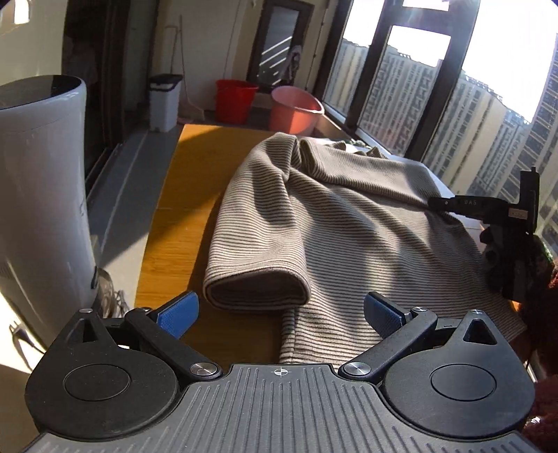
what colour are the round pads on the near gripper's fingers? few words black or dark grey
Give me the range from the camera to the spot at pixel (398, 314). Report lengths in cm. 10.0
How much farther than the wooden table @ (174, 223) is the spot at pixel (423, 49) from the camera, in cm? 79.3
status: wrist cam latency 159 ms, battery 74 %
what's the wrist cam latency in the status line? The wrist cam latency is 159 ms.
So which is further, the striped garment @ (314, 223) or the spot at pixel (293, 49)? spot at pixel (293, 49)
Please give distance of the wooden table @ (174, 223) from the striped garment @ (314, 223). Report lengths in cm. 15.8
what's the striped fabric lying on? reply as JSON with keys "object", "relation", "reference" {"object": "striped fabric", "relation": "on", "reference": "wooden table"}
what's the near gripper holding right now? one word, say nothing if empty nothing
